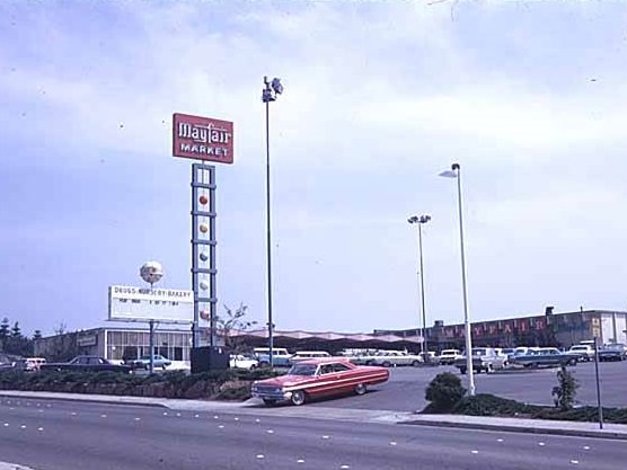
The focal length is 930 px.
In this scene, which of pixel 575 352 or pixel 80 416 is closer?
pixel 80 416

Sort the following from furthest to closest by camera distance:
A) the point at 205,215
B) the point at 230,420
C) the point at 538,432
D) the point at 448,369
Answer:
the point at 448,369, the point at 205,215, the point at 230,420, the point at 538,432

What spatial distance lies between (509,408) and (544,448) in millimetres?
7570

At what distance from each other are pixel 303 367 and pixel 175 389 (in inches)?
305

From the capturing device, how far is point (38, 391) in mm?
44664

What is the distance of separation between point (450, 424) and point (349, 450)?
6799 mm

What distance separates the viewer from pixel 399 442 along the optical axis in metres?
18.4

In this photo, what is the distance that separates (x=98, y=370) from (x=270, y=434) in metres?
30.7

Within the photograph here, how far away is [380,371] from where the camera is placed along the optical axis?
3514 centimetres

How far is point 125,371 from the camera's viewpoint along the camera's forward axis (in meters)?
48.1

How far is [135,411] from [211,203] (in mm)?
18510

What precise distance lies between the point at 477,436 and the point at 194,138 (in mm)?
29873

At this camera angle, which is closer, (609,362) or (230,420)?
(230,420)

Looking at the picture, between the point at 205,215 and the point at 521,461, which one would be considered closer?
the point at 521,461

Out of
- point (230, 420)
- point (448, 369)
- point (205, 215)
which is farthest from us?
point (448, 369)

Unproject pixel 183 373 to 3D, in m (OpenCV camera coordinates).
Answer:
(-5.55, 5.91, 39.54)

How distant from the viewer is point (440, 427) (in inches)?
898

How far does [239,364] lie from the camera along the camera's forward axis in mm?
58525

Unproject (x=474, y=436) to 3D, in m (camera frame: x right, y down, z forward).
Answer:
(3.43, 4.31, 19.90)

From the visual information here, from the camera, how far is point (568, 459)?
50.5ft

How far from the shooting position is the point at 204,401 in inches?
1393

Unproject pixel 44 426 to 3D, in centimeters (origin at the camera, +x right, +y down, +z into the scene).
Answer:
(-656, 467, 2258)

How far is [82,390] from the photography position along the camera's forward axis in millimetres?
42955
